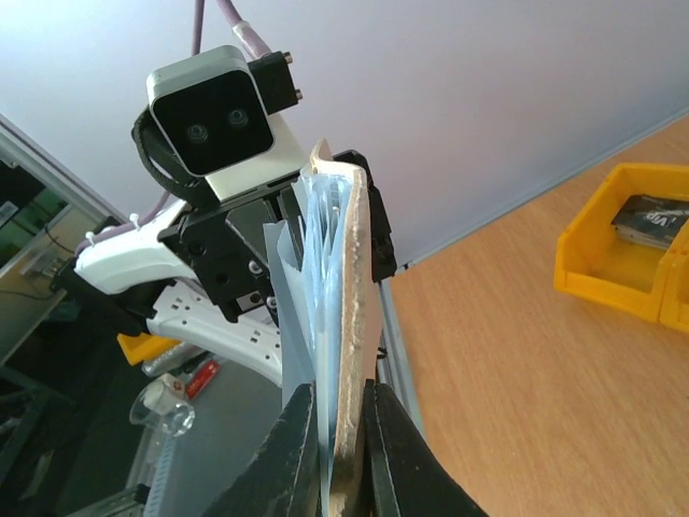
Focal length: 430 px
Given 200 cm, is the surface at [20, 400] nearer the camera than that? no
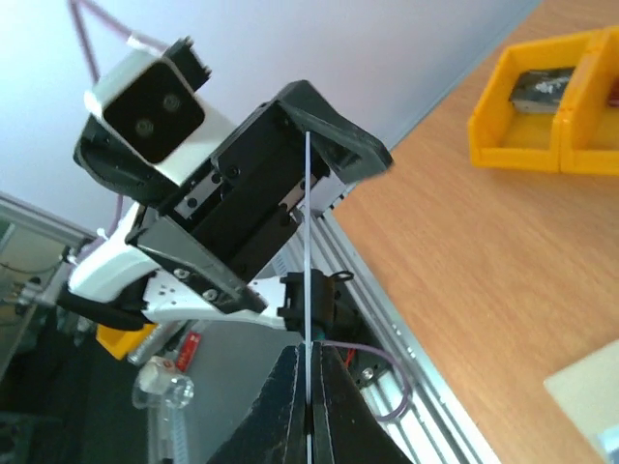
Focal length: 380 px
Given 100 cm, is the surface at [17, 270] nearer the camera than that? yes
